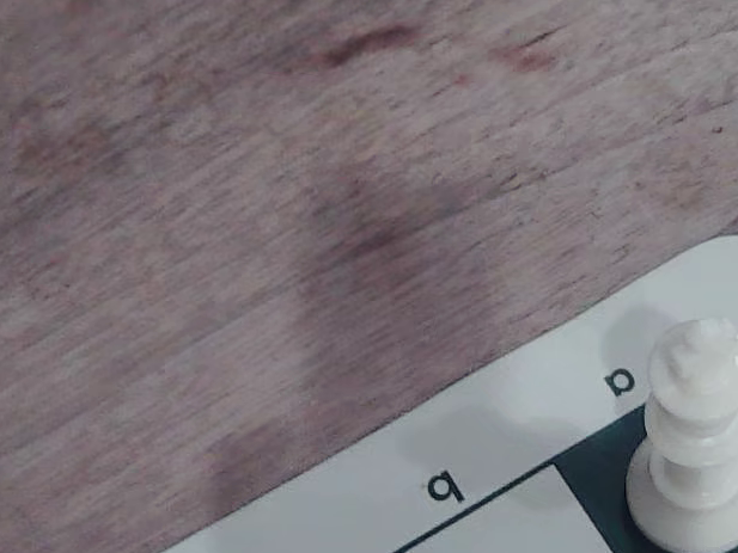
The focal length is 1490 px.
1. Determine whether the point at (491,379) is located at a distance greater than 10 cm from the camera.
Yes.
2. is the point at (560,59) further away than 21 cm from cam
Yes.
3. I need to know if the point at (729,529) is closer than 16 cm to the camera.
No.
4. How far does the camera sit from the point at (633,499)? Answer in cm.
Depth: 24.7 cm.
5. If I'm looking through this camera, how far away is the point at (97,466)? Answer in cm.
That's 27.6 cm.
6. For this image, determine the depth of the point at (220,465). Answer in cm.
About 27.1 cm from the camera.
